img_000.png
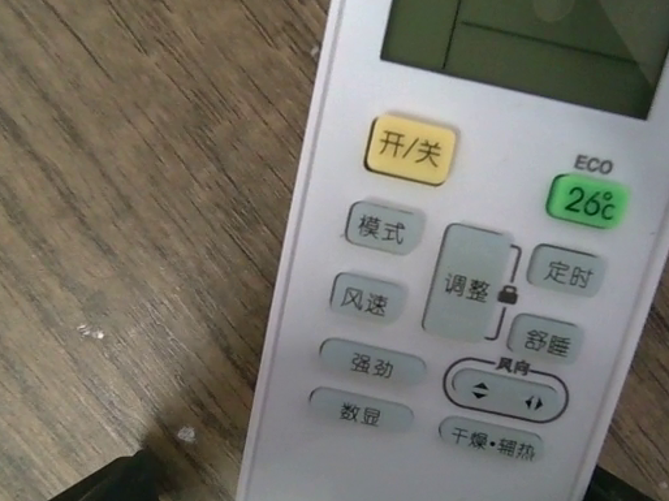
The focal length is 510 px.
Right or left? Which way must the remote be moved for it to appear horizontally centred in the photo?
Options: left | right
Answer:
left
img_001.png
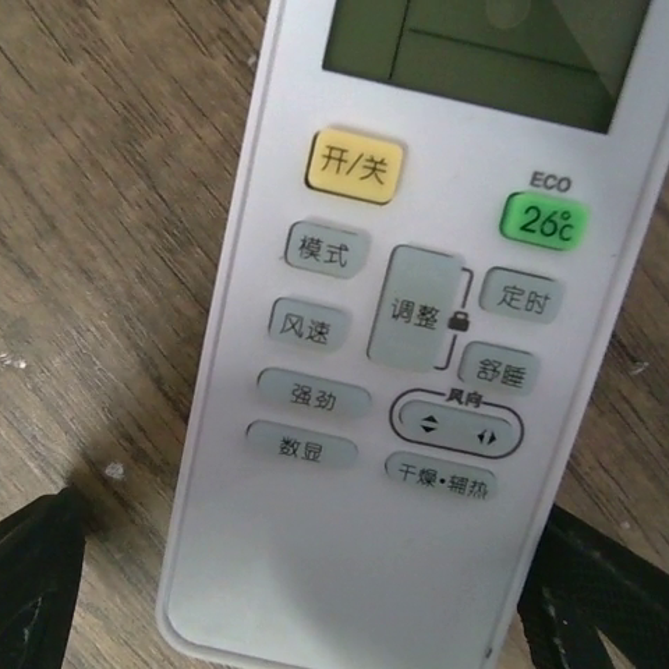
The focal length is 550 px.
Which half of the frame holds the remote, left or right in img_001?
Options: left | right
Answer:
right
